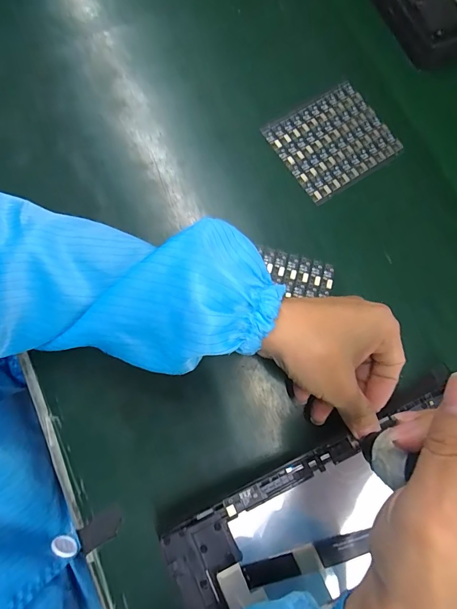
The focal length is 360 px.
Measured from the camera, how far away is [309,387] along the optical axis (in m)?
0.22

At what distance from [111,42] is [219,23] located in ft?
0.34

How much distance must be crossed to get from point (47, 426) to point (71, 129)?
9.63 inches

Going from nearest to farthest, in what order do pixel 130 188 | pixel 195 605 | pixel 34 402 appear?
pixel 195 605 → pixel 34 402 → pixel 130 188

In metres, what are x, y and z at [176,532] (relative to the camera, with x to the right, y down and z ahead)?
(-0.034, 0.146, 0.233)

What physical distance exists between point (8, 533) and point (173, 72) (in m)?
0.39

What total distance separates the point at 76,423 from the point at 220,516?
0.12 meters

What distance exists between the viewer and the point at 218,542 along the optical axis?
0.23m

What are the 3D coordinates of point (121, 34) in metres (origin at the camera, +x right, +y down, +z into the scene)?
(-0.100, -0.253, 0.332)

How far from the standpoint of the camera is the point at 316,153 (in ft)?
1.03

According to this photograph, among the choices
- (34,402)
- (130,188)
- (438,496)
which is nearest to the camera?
(438,496)

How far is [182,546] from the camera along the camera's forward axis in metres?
0.23

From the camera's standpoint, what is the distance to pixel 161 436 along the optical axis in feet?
0.87

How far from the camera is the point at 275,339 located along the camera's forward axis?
0.21 meters

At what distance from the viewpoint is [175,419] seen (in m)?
0.27

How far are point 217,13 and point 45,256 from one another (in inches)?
11.97

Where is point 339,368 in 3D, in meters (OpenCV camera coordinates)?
(0.067, 0.038, 0.214)

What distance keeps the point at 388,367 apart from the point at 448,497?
0.13m

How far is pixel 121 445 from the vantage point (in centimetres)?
26.3

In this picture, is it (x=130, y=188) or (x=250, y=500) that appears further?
(x=130, y=188)

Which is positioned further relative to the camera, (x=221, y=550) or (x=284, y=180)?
(x=284, y=180)

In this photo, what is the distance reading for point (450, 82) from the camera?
38.0 cm

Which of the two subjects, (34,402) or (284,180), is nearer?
(34,402)
